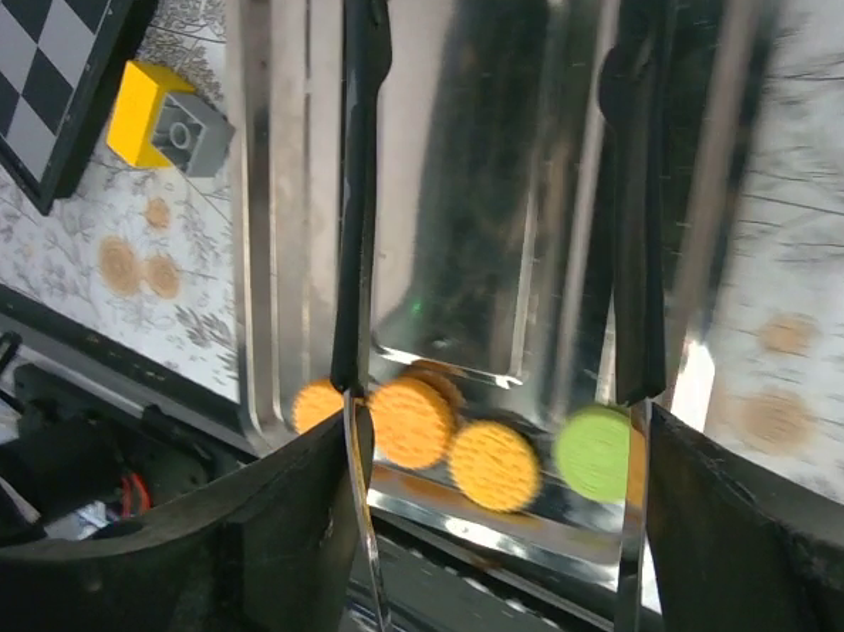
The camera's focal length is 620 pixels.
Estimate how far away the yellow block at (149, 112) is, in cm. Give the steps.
Physical span: about 5.6 cm
Edge pixels: (135, 166), (162, 66)
Span in the image = sqrt((162 - 135)^2 + (166 - 66)^2) = 104 px
Depth = focal length * physical span / span in the image = 620 * 5.6 / 104 = 33.4 cm
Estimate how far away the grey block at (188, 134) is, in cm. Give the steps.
Physical span: about 3.9 cm
Edge pixels: (157, 119), (226, 153)
Span in the image = sqrt((226 - 157)^2 + (153 - 119)^2) = 77 px
Depth = focal length * physical span / span in the image = 620 * 3.9 / 77 = 31.4 cm
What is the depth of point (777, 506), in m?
0.083
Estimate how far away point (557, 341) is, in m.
0.286
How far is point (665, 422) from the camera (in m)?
0.124
